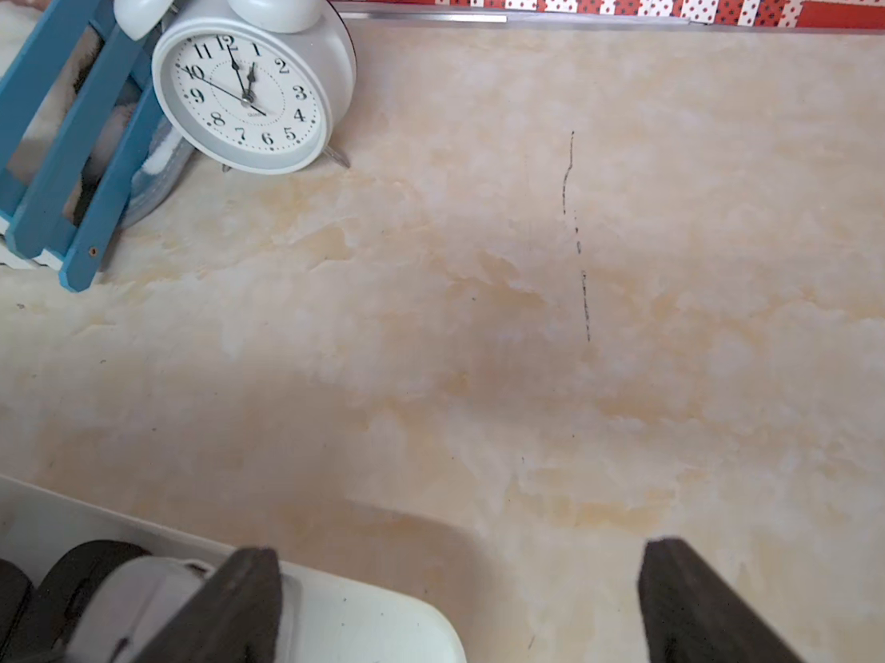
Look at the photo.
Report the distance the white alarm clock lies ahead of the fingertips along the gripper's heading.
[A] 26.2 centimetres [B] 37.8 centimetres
[A]
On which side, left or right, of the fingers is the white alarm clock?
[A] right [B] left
[B]
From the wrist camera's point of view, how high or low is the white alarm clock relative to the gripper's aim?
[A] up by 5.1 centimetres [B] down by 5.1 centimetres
[A]
